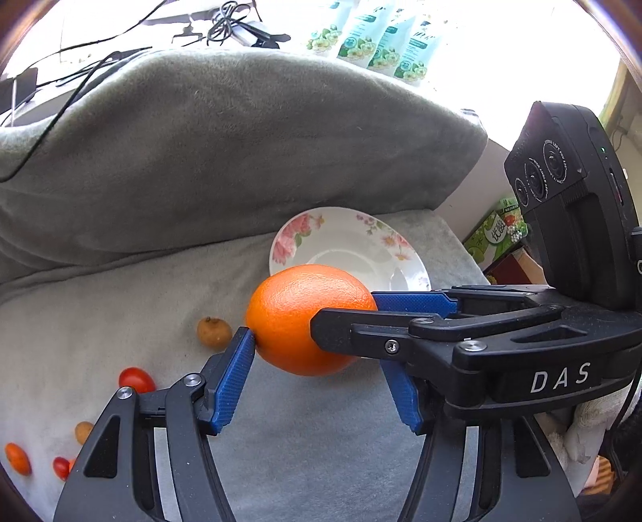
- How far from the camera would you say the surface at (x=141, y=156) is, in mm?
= 128
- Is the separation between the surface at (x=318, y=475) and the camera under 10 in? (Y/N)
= Y.
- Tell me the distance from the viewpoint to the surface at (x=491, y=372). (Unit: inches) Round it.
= 2
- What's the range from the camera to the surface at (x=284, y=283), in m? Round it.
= 0.12
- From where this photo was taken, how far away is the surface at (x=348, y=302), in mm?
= 122
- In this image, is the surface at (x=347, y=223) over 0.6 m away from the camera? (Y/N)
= N.
